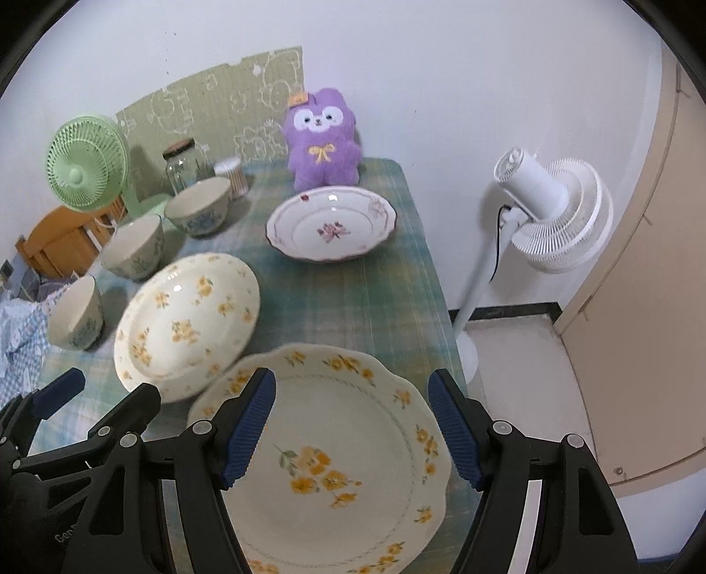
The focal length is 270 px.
* **viewer distance to the point at (x=474, y=267):** 33.1 inches
* **nearer the camera, the point at (x=181, y=413) or the point at (x=151, y=170):** the point at (x=181, y=413)
* **measured depth of the point at (x=486, y=235):** 28.7 inches
* **the point at (x=165, y=285) distance from the point at (x=181, y=413):** 6.8 inches
* **lens-to-point at (x=165, y=285) distance:** 11.8 inches
* **dist the point at (x=324, y=150) to the point at (x=151, y=170):** 19.3 inches
